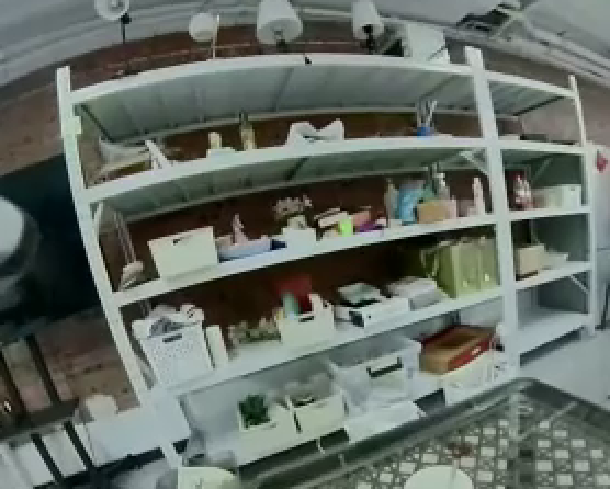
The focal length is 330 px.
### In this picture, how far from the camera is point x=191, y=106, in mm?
1734 mm

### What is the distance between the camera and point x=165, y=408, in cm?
176.9 cm

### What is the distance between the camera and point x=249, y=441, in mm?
1308 mm

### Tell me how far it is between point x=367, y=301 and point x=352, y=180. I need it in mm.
917 mm

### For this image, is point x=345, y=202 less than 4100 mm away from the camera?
yes

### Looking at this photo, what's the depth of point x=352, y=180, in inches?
86.8 in

